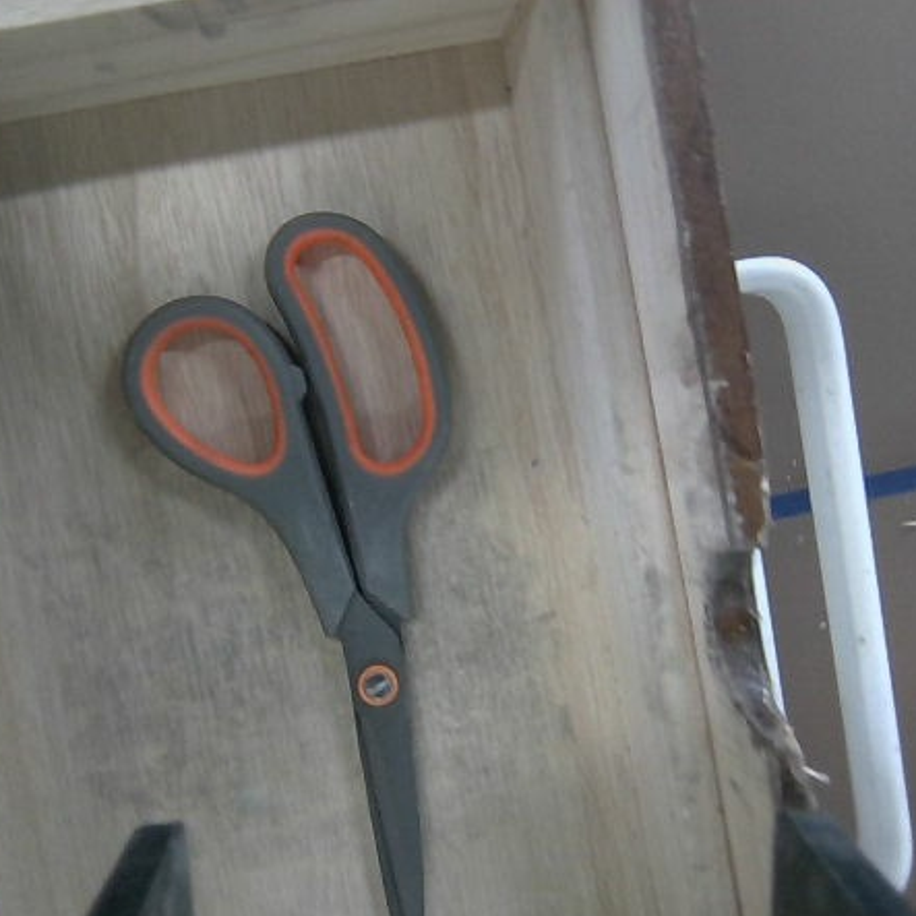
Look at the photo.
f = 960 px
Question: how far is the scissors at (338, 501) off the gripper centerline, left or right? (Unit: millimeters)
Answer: left by 29 millimeters

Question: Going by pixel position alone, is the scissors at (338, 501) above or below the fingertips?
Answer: above

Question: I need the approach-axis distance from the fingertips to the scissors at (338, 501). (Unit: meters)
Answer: 0.089 meters

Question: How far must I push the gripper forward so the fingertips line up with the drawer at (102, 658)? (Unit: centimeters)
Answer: 8.9 centimeters

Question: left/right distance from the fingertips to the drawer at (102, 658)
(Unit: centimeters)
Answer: left by 9.1 centimeters

